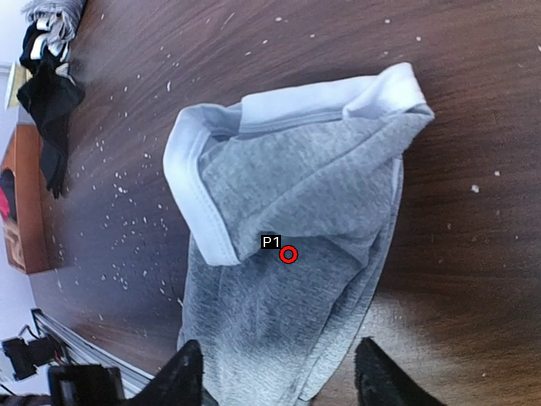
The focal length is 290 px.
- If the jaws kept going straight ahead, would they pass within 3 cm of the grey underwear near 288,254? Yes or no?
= Yes
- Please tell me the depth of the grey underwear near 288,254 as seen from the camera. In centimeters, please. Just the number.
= 12.0
